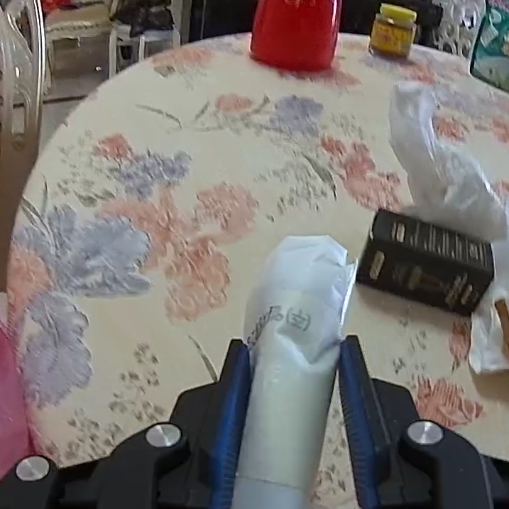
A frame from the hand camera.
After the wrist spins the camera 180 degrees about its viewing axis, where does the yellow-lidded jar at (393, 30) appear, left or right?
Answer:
left
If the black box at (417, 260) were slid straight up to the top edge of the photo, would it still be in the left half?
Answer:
no
